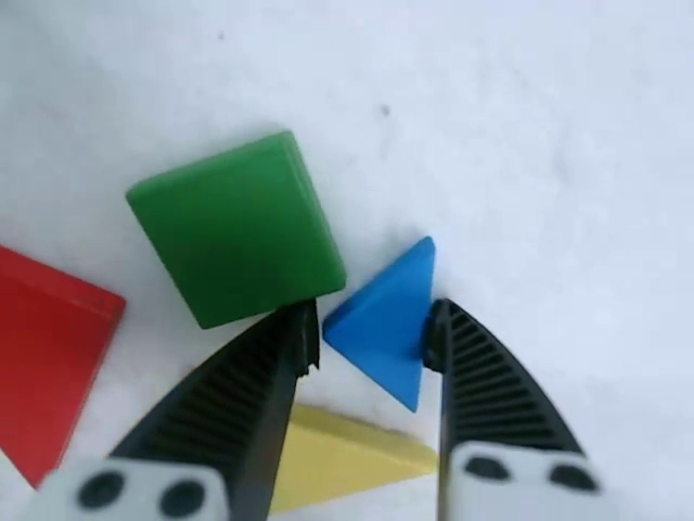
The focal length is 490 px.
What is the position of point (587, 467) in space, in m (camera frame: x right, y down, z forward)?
(0.036, 0.033, 0.078)

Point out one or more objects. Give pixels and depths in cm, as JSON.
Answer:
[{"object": "small blue triangle", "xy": [386, 326], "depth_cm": 11.6}, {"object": "green square", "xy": [232, 227], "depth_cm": 9.8}]

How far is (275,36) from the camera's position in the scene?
95mm

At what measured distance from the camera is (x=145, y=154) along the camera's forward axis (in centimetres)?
10.6

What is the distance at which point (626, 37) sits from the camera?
9.3 cm

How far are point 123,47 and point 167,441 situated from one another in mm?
76

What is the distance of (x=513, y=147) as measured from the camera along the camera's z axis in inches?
4.00

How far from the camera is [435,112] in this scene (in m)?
0.10

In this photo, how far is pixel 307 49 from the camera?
9.6 centimetres

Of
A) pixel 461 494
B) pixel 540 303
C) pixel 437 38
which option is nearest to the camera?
pixel 461 494

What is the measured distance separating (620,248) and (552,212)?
0.02 m

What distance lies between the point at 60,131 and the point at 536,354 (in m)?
0.12

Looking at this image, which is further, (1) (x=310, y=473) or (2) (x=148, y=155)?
(1) (x=310, y=473)

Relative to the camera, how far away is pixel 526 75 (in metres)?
0.10

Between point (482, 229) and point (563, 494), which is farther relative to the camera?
point (482, 229)

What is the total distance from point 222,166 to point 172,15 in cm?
3.1

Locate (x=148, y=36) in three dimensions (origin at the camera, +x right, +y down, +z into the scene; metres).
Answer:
(-0.041, -0.044, 0.097)

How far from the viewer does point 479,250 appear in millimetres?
111
